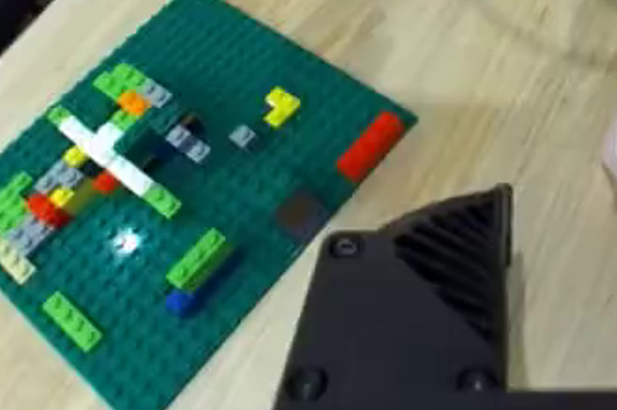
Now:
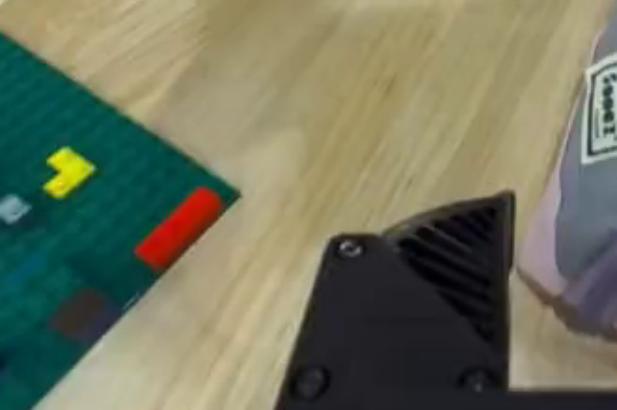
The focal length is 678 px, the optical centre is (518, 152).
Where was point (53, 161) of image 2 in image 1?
[269, 98]
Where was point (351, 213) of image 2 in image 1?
[512, 130]
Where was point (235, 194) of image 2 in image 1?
[414, 118]
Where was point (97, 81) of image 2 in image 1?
[299, 32]
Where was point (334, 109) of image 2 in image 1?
[493, 41]
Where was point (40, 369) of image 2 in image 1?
[271, 261]
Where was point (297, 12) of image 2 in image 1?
out of view
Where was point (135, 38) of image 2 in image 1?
out of view
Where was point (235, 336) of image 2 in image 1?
hidden
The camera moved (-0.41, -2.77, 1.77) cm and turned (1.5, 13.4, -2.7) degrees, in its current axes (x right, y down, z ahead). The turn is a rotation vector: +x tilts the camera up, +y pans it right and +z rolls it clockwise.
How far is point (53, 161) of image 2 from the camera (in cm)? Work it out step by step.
Match in image 1: (269, 98)
Lens distortion: small
With the camera's turn undone = (269, 98) rotated by (-1.5, -13.4, 2.7) degrees = (72, 93)
Disparity in y = 93 − 161 = -68 px
Pixels from centre = 93 − 152 = -59 px
Depth = (focal length × move down − pixels from centre × move ahead) ÷ disparity = (678 × (-2.77) − (-59) × 1.77) ÷ (-68) = (-1878.06 − (-104.43)) ÷ (-68) = -1773.63 ÷ (-68) = 26.1 cm
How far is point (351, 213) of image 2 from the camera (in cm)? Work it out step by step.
Match in image 1: (512, 130)
Lens distortion: small
With the camera's turn undone = (512, 130) rotated by (-1.5, -13.4, 2.7) degrees = (351, 143)
Disparity in y = 143 − 213 = -70 px
Pixels from centre = 143 − 152 = -9 px
Depth = (focal length × move down − pixels from centre × move ahead) ÷ disparity = (678 × (-2.77) − (-9) × 1.77) ÷ (-70) = (-1878.06 − (-15.93)) ÷ (-70) = -1862.13 ÷ (-70) = 26.6 cm
